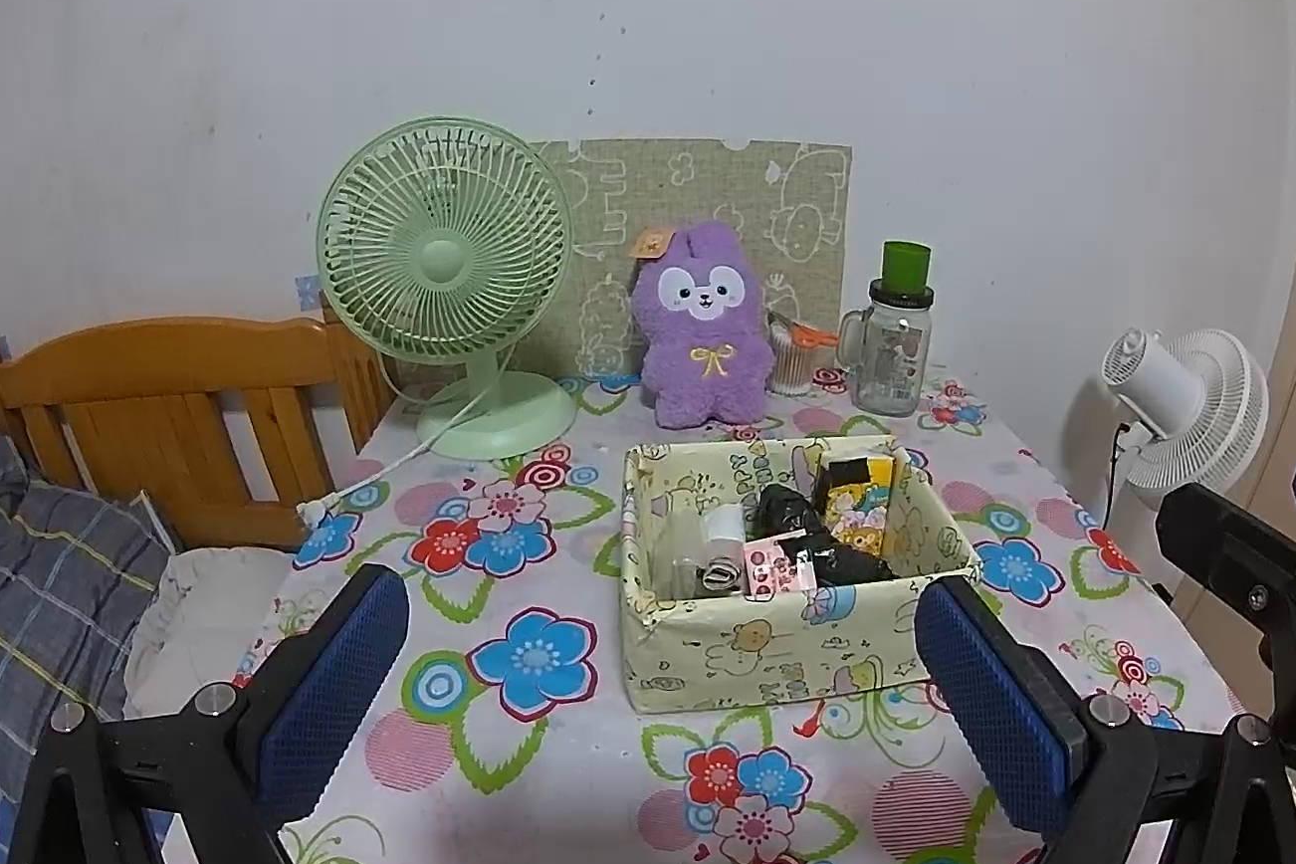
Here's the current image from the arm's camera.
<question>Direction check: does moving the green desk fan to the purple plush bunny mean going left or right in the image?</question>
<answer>right</answer>
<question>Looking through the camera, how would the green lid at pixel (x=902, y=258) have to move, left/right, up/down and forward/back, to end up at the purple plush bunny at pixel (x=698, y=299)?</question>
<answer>left: 21.1 centimeters, down: 4.3 centimeters and forward: 3.7 centimeters</answer>
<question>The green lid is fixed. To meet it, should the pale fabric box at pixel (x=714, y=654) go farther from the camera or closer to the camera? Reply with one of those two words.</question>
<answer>farther</answer>
